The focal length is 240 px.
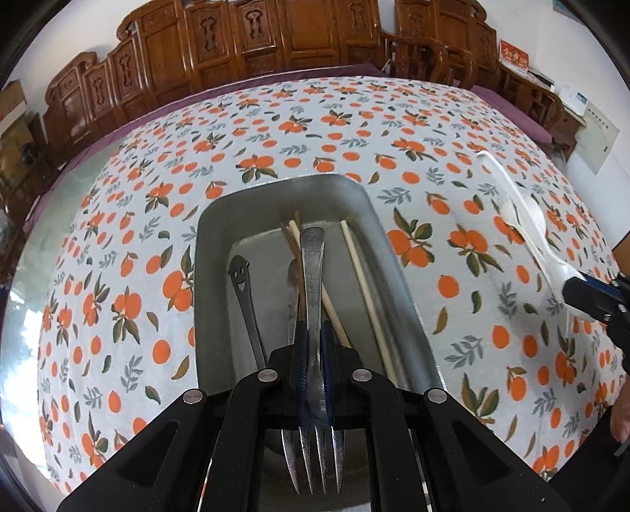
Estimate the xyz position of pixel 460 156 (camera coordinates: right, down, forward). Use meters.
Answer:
(0.209, -0.159, 0.276)

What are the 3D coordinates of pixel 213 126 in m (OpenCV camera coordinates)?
(-0.183, -0.255, 0.355)

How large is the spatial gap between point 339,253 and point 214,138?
29.7 centimetres

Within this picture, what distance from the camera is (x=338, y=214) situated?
209 millimetres

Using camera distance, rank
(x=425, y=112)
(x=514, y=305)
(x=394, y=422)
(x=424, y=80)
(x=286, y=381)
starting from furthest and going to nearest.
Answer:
(x=424, y=80), (x=425, y=112), (x=514, y=305), (x=286, y=381), (x=394, y=422)

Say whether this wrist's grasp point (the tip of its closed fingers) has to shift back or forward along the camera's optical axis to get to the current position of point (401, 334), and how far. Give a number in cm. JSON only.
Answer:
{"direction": "forward", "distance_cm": 2.8}

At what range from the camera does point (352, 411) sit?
0.067 metres

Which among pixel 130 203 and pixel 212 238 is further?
pixel 130 203

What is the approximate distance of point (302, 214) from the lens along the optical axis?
20.8cm

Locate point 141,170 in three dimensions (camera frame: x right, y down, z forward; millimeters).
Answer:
(-295, -166, 310)

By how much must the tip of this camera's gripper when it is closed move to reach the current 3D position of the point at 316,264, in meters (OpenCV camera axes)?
(0.002, -0.037, 0.021)

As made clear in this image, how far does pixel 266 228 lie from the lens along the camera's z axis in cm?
21.2

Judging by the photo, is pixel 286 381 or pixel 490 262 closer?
pixel 286 381

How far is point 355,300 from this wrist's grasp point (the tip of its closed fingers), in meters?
0.060

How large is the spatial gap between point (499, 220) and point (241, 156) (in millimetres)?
333

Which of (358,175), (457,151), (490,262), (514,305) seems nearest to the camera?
(514,305)

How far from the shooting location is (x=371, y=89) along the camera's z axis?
411mm

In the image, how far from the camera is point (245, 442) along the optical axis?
4.9cm

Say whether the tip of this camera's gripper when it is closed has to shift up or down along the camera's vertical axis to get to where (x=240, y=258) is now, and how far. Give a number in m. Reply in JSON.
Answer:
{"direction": "up", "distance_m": 0.043}

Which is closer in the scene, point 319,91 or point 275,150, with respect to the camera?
point 275,150

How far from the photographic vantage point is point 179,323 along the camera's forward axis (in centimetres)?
17.8

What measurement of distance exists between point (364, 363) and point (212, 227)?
0.497 feet

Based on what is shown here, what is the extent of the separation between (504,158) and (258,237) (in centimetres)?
41.0

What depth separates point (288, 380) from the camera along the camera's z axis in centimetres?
8.1

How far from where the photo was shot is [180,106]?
30.19 inches

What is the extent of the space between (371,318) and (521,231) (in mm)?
205

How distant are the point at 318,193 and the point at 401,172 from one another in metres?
0.130
